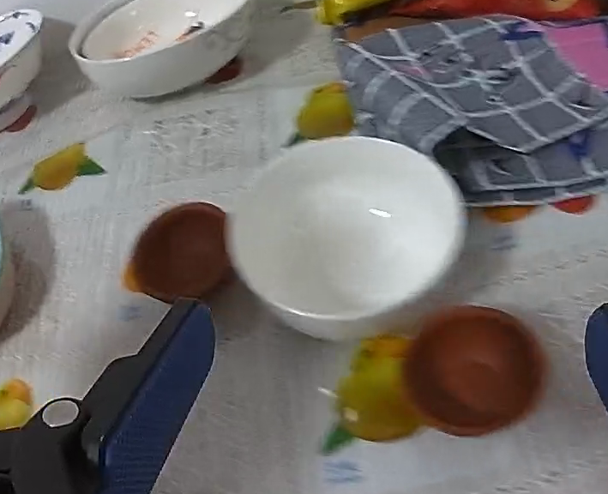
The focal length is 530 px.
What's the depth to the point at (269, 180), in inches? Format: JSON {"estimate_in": 12.0}
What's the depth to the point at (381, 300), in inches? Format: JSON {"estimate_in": 11.8}
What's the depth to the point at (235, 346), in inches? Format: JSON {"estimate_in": 12.1}
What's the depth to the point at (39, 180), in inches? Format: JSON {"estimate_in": 17.2}
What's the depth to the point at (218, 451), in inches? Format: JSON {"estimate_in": 10.5}
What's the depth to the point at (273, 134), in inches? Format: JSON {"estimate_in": 16.5}
